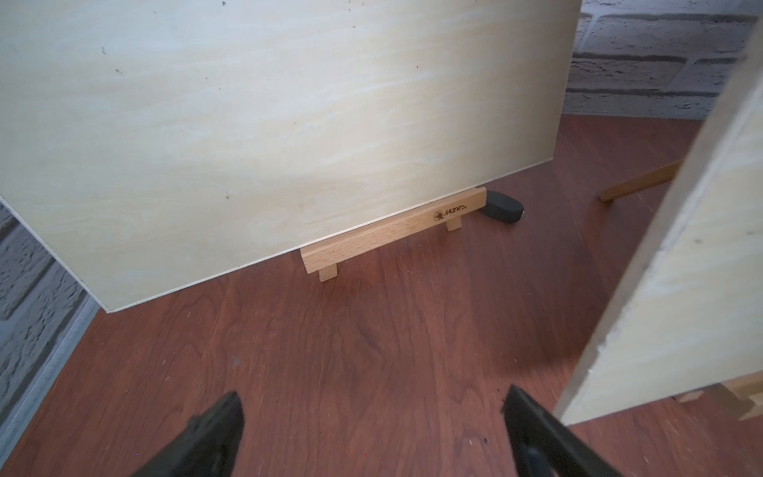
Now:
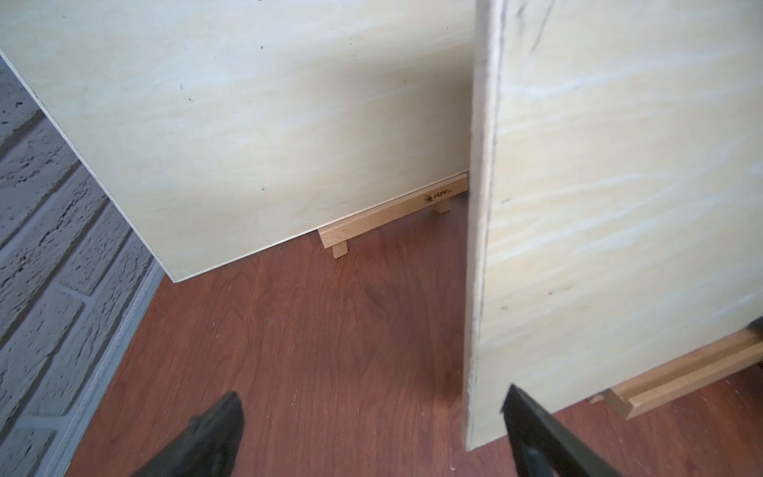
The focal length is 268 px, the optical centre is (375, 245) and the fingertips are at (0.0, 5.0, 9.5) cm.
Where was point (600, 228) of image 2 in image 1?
out of view
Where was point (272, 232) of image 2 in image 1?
[240, 252]
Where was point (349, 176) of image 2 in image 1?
[342, 184]
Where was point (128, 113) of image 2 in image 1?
[22, 85]
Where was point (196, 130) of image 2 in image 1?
[129, 115]
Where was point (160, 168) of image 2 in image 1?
[78, 165]
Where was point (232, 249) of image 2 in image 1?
[187, 271]
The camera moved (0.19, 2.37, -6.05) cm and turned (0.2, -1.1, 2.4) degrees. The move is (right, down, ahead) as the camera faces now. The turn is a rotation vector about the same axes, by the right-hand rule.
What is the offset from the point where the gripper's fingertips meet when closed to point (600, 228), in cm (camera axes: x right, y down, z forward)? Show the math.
In image 1: out of view, so can't triangulate
Depth ≈ 11.3 cm
Right of the camera = (x − centre x) × depth ÷ focal length = (600 − 375) × 11.3 ÷ 268 = 9.5 cm
Down from the camera = (y − centre y) × depth ÷ focal length = (228 − 245) × 11.3 ÷ 268 = -0.7 cm
From the fingertips = (right, down, depth) − fingertips = (9.5, -0.7, 11.3) − (0.0, 5.0, 9.5) = (9.5, -5.7, 1.8) cm
Would the fingertips close on that exact spot? no
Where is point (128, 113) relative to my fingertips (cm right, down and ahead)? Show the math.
In image 1: (22, 85)
Lens distortion: small
Corrected for the turn = (22, 85) rotated by (-0.2, 1.1, -2.4) degrees = (30, 105)
Shift in x = 30 − 128 = -98 px
Pixels from centre = 30 − 375 = -345 px
Depth = (focal length × move right − pixels from centre × move ahead) ÷ shift = (268 × 0.19 − (-345) × (-6.05)) ÷ (-98) = (50.92 − 2087.25) ÷ (-98) = -2036.33 ÷ (-98) = 20.8 cm
Right of the camera ≈ -19.2 cm
Down from the camera ≈ -9.7 cm
From the fingertips = (right, down, depth) − fingertips = (-19.2, -9.7, 20.8) − (0.0, 5.0, 9.5) = (-19.2, -14.7, 11.3) cm
Would the fingertips close on that exact spot? no
